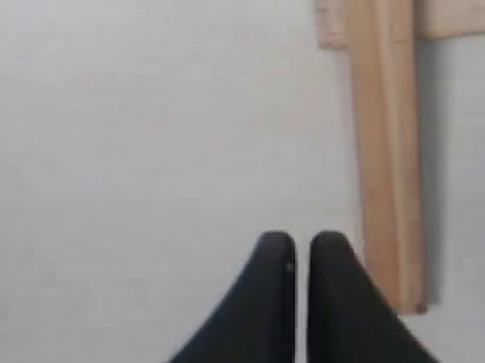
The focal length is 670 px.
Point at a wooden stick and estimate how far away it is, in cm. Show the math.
Position in the image: (379, 3)
Endpoints: (357, 131), (417, 129)
Apparent span = sqrt((417 - 357)**2 + (131 - 129)**2) = 60 px
Actual span ~ 1.6 cm
Depth = focal length * actual span / apparent span = 670 * 1.6 / 60 = 17.9 cm
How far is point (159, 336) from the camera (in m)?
0.22
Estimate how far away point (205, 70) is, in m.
0.20
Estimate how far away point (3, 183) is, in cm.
21.1
